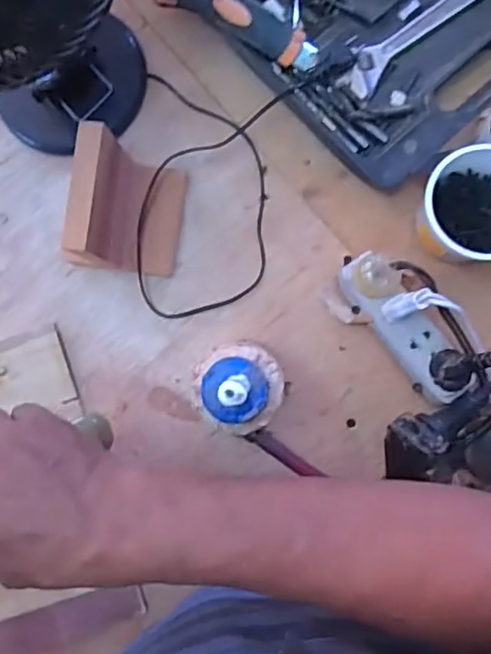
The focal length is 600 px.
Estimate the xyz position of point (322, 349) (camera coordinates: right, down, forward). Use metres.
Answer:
(0.069, 0.020, 0.558)

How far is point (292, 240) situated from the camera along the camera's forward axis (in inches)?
22.20

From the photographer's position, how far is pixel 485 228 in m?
0.53

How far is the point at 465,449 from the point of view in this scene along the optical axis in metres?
0.57

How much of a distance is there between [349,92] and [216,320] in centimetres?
24.4

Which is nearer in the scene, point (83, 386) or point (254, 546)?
point (254, 546)

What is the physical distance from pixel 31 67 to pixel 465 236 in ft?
1.24

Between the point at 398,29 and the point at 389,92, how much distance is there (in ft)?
0.21

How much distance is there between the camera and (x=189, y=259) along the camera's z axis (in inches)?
22.12

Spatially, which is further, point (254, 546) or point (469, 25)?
point (469, 25)

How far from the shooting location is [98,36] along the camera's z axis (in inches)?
22.18

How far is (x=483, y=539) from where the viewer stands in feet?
0.92

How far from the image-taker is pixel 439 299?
19.46 inches

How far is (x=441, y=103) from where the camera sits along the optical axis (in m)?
0.57

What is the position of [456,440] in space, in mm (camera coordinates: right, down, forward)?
(192, 103, 568)

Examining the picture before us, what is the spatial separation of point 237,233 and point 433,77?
0.23m

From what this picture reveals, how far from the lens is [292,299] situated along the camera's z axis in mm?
562

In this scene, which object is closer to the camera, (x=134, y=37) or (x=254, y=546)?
(x=254, y=546)

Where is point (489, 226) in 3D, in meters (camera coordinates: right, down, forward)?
(0.210, -0.088, 0.531)

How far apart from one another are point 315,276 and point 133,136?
0.22m

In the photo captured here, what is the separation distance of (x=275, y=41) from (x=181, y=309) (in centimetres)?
26.0
